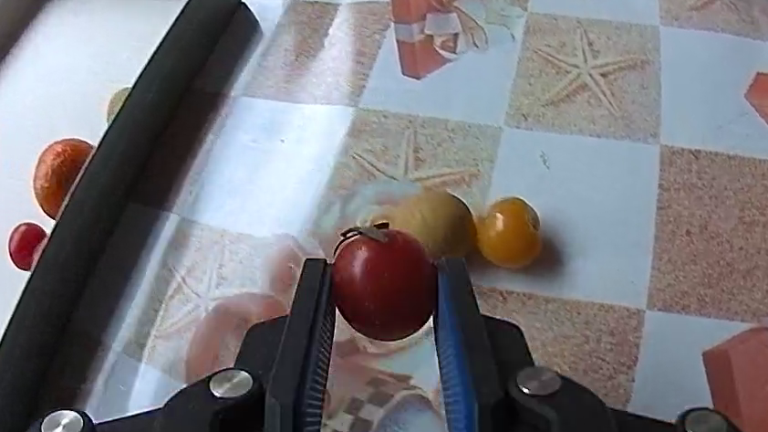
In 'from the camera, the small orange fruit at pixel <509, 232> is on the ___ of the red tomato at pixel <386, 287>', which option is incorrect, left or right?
Left.
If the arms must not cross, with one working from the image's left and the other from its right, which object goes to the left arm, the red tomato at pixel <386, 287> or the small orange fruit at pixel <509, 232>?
The red tomato.
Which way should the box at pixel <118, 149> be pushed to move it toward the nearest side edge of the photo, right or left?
Left.
